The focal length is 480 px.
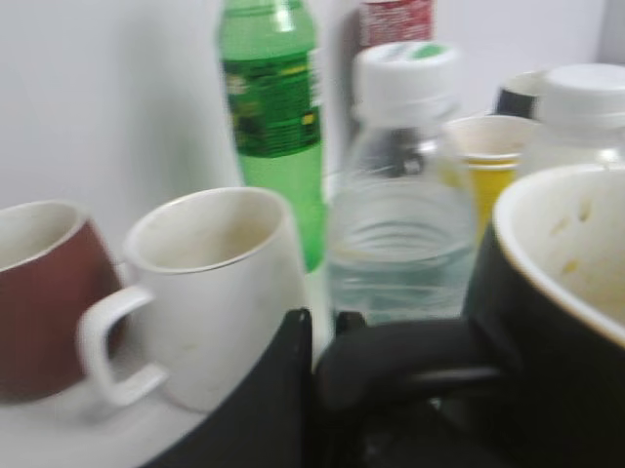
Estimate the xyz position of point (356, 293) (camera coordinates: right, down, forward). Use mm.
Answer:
(17, 29, 179)

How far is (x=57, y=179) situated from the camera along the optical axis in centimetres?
33.9

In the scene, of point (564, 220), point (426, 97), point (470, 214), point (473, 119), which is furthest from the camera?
point (473, 119)

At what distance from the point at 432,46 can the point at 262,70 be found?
13.8 centimetres

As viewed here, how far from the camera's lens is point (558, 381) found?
65 mm

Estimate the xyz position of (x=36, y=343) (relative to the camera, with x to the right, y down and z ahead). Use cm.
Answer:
(-14.2, 6.5, 25.0)

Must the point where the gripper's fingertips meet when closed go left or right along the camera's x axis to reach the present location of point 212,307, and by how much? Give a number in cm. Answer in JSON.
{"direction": "left", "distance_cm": 4.8}

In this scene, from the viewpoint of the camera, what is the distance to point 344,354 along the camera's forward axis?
77mm

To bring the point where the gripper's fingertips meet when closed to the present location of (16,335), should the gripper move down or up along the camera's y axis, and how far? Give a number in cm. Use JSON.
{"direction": "down", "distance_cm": 2.8}

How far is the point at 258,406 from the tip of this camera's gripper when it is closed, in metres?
0.05

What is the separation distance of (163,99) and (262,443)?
33.7cm

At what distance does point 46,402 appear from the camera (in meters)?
0.27

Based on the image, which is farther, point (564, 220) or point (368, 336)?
point (564, 220)

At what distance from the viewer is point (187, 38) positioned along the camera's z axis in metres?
0.36

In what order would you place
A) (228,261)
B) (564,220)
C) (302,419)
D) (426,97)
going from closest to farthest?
(302,419) → (564,220) → (426,97) → (228,261)

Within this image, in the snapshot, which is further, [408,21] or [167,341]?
[408,21]

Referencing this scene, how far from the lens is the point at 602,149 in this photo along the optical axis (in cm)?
20.2

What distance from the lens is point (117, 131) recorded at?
0.35m

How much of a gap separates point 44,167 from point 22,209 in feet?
0.16

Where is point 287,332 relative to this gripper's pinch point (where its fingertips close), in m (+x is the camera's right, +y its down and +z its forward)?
(-0.008, -0.007, -0.018)

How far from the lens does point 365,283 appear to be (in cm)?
17.6

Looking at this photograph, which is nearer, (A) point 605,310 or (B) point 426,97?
(A) point 605,310

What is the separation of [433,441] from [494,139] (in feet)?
0.94

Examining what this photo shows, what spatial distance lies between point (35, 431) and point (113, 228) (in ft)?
0.54

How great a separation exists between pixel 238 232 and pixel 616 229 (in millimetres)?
205

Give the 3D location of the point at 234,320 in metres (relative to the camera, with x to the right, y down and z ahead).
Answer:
(-0.036, 0.048, 0.224)

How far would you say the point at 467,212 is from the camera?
0.18 meters
